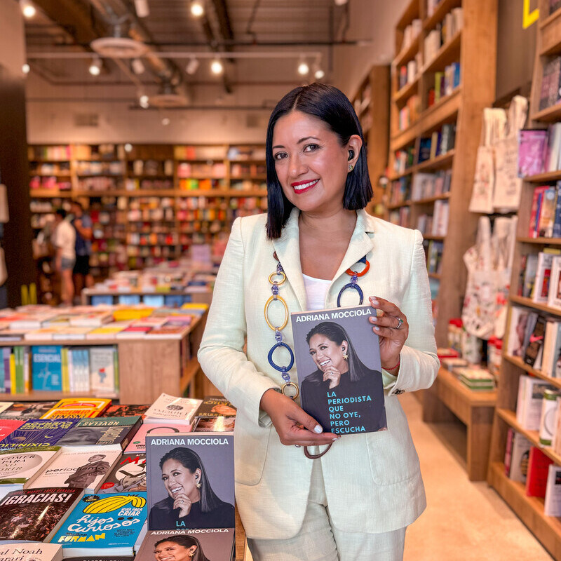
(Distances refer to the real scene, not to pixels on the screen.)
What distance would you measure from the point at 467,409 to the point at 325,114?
2.80 metres

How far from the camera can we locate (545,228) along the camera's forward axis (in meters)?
2.81

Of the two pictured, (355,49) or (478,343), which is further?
(355,49)

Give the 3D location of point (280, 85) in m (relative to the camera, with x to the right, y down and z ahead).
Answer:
(-0.01, -4.55, 12.45)

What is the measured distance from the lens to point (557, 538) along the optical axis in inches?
99.1

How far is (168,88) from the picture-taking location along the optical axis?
10.6 meters

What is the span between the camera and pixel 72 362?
10.8 ft

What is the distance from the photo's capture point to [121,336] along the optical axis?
3.26 m

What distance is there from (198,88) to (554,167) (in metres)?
11.0

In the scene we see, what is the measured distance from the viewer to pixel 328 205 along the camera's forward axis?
1.37 meters

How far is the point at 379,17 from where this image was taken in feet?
23.2

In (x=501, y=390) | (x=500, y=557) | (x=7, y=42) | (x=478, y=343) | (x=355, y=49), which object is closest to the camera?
(x=500, y=557)

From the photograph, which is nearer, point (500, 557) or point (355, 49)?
point (500, 557)

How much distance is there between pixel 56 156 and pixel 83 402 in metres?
11.5

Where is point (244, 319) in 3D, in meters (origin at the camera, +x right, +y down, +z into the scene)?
(-0.09, 0.10, 1.36)

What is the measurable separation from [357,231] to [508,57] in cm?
323

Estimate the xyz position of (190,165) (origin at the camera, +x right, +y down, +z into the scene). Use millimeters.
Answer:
(-2105, -2678, 12430)

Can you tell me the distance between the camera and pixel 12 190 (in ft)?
19.1

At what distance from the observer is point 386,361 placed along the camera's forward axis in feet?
3.92

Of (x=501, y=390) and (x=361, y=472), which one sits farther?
(x=501, y=390)

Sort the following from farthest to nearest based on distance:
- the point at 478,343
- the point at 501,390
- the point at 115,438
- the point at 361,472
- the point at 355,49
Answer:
the point at 355,49
the point at 478,343
the point at 501,390
the point at 115,438
the point at 361,472

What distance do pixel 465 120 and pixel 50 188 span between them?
1056 cm

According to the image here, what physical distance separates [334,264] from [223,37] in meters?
10.0
